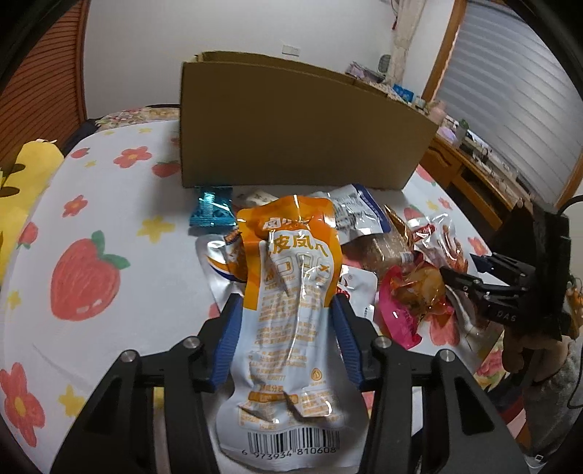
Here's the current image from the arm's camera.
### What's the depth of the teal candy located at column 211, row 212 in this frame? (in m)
0.167 meters

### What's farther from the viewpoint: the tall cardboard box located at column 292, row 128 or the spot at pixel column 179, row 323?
the tall cardboard box located at column 292, row 128

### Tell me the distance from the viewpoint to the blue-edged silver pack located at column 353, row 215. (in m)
0.188 meters

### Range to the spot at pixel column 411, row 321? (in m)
0.143 meters

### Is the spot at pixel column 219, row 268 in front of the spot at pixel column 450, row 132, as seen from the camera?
yes

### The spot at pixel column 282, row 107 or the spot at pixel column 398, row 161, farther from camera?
the spot at pixel column 398, row 161

